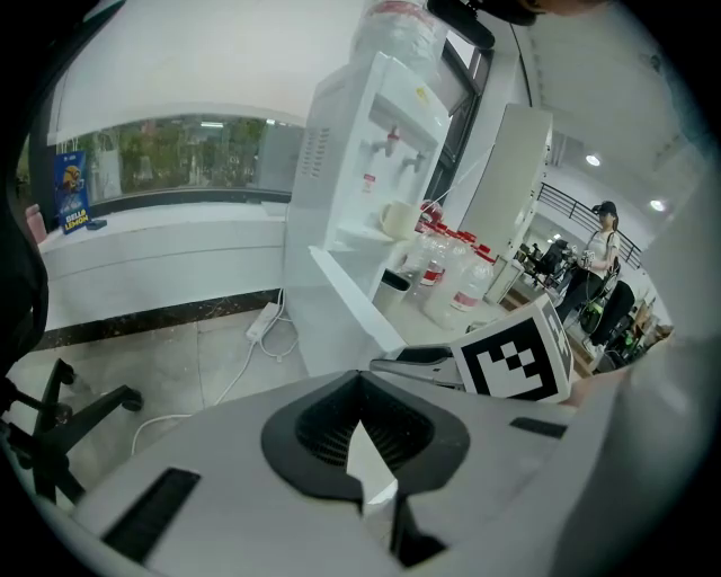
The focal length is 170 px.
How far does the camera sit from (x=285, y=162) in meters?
0.697

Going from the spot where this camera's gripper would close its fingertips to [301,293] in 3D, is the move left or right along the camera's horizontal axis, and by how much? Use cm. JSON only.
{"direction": "left", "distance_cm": 16.7}

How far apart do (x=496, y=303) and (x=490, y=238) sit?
0.719 metres

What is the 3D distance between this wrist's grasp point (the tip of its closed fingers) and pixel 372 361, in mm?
104

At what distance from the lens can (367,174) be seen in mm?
352

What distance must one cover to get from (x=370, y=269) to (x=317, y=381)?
0.567 m

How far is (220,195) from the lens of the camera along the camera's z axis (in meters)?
0.559

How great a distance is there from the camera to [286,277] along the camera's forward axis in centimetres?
60.9

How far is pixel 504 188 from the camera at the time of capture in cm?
99.3

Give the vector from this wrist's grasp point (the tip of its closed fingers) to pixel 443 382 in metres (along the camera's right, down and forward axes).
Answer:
(0.065, 0.027, 0.017)

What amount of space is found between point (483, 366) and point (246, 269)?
0.683m

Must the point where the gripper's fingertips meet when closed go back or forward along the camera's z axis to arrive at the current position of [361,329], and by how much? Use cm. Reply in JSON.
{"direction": "forward", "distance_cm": 12.2}

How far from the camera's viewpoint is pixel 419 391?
80 millimetres

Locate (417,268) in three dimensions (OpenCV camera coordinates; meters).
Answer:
(0.386, -0.131, 1.068)

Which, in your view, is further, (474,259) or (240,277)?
(474,259)

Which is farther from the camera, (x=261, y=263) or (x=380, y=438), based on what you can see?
(x=261, y=263)

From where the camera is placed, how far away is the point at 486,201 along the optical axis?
112.7 centimetres

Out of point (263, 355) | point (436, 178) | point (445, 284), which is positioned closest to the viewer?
point (263, 355)

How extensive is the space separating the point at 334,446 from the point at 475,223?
1.667m

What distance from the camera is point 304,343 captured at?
0.502 meters

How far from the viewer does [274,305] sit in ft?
2.228

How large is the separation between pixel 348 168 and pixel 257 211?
474mm

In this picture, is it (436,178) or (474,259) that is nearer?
(474,259)

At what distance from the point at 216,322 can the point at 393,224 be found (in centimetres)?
72.4

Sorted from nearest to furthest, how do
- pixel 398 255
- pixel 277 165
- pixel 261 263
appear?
pixel 261 263, pixel 277 165, pixel 398 255

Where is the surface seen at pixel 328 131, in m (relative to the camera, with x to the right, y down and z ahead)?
(-0.065, -0.351, 0.297)

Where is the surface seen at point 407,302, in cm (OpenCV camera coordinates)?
(31.2, 8.7, 105.2)
